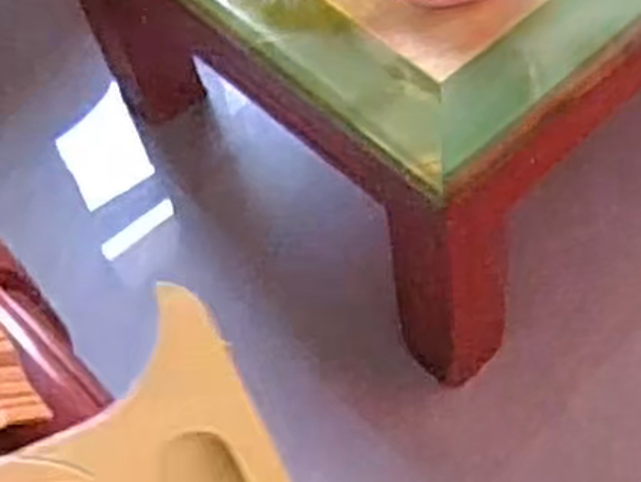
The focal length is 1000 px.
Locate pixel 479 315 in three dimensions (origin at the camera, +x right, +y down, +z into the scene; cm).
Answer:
(19.2, 8.9, 119.7)

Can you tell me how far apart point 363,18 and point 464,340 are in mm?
406

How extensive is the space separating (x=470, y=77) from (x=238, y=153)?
66.0cm

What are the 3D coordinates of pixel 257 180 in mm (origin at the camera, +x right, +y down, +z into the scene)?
(-94, -95, 1595)

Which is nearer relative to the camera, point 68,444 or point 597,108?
point 68,444

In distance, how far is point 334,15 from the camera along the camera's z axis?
1.071 metres

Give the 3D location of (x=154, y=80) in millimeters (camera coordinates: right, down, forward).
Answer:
(-254, -252, 1612)

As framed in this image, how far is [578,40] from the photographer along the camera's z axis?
100.4cm

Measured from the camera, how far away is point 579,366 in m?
1.227

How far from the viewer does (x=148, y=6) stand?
1542mm

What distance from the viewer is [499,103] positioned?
3.244 feet

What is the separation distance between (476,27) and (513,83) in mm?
75

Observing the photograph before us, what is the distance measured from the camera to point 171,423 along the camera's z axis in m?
0.401

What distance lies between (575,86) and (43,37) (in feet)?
4.382

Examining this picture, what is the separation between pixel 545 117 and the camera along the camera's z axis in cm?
99.3

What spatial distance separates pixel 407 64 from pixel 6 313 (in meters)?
0.443

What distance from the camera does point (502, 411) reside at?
1255mm

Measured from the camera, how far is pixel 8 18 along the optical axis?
2004 millimetres

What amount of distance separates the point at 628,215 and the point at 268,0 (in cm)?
54.9
